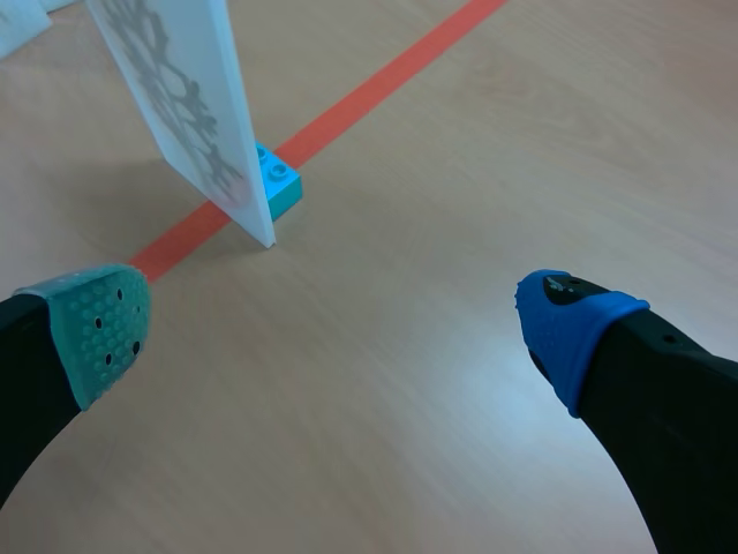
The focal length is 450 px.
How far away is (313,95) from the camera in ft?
0.984

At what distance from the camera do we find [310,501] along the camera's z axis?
198mm

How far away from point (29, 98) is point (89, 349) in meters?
0.292

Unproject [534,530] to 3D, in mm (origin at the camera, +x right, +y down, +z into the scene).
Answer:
(69, 112, 196)

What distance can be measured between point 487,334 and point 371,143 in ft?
0.451

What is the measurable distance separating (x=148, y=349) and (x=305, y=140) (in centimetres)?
15.2

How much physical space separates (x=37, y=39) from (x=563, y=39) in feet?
1.242

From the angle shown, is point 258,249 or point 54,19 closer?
point 258,249

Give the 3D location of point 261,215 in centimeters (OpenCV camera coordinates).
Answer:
(-5.6, -2.9, 22.1)

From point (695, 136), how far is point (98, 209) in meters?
0.377

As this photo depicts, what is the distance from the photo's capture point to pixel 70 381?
0.089 metres

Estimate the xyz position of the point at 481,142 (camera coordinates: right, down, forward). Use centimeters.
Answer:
(6.7, -8.4, 28.7)

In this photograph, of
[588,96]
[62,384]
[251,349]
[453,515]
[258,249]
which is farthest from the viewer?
[588,96]

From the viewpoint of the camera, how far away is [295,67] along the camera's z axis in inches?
12.22

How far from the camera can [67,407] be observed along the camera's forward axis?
0.295 ft

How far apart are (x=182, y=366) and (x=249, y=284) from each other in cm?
5.3

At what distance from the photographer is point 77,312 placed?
91 millimetres

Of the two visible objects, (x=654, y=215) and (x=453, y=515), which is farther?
(x=654, y=215)

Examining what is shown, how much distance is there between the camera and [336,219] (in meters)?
0.260

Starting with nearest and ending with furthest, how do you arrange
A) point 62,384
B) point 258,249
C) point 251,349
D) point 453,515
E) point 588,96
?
point 62,384
point 453,515
point 251,349
point 258,249
point 588,96

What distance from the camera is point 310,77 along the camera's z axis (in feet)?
1.006

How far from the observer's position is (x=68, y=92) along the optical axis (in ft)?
0.968
